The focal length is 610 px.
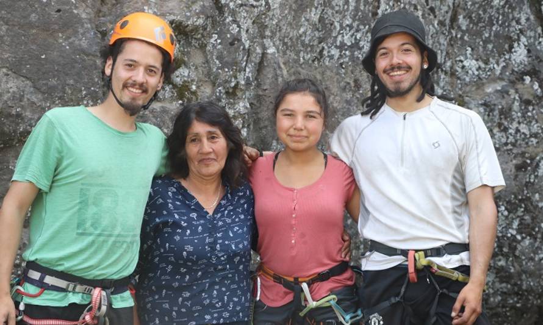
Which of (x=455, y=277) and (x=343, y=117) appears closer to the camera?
(x=455, y=277)

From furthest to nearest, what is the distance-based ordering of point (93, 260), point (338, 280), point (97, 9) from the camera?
point (97, 9), point (338, 280), point (93, 260)

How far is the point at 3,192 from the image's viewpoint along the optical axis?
467 cm

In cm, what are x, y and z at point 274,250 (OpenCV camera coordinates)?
(2, 58, 400)

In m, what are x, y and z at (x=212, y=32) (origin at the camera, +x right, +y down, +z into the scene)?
(-0.53, -1.17, 5.49)

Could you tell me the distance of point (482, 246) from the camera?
3.74m

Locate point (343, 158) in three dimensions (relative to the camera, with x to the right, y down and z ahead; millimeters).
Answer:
(504, -30, 4258)

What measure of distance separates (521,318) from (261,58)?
325cm

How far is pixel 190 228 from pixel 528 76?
11.6ft

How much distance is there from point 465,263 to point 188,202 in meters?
1.79

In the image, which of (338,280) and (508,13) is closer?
(338,280)

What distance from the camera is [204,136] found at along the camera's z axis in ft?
13.1

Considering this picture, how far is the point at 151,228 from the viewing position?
150 inches

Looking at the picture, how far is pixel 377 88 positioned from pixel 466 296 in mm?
1571

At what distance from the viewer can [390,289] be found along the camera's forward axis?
3.90 metres

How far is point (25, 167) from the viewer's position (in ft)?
10.9

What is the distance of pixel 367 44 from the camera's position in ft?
18.3

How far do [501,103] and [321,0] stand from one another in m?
1.90

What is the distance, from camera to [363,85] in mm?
5578

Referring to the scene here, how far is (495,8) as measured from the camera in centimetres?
569

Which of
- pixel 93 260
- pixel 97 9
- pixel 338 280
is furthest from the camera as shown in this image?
pixel 97 9

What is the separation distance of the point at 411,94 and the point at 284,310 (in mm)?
1664

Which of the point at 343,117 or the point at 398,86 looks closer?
the point at 398,86
